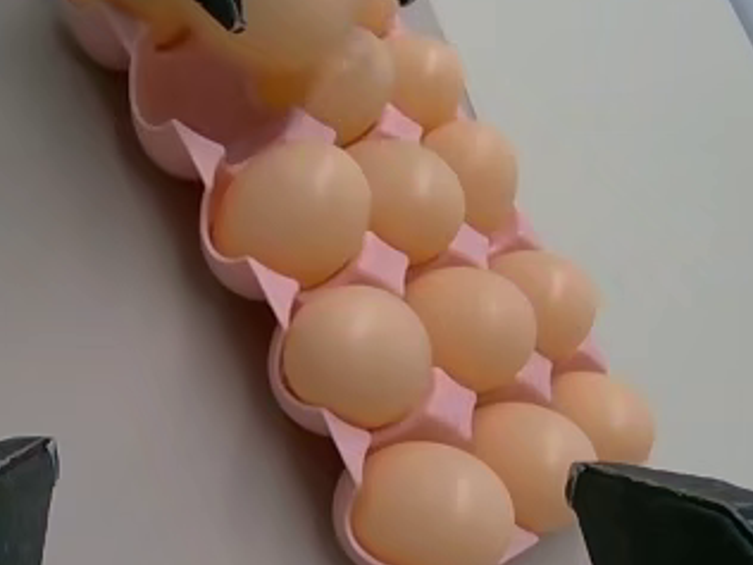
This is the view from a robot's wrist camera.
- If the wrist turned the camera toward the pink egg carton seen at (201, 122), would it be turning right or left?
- left
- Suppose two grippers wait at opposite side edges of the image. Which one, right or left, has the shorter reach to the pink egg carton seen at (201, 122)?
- left
